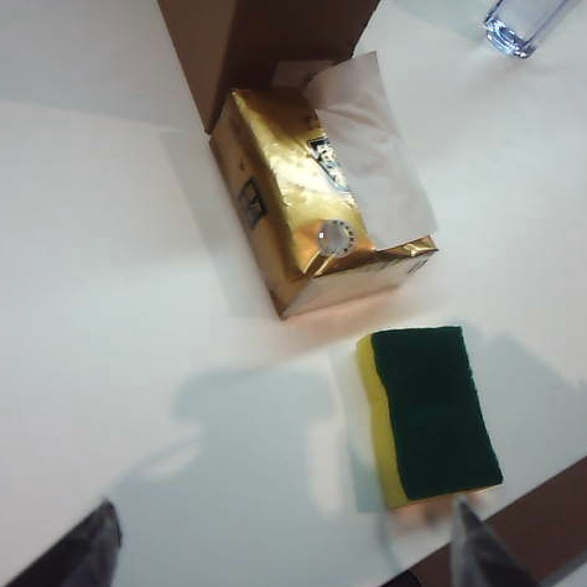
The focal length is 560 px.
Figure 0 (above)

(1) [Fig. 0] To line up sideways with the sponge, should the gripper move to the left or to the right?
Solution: right
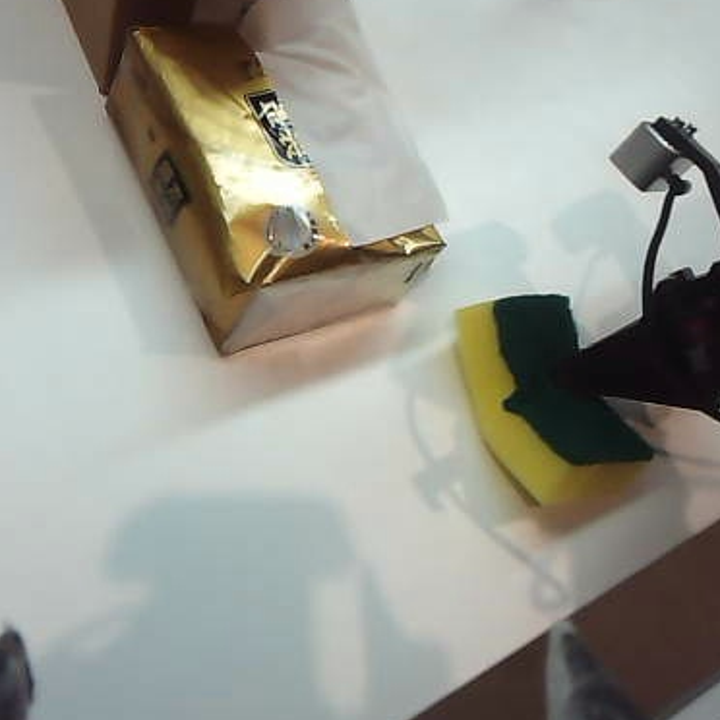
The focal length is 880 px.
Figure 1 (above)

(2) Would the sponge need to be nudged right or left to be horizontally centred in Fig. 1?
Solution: left
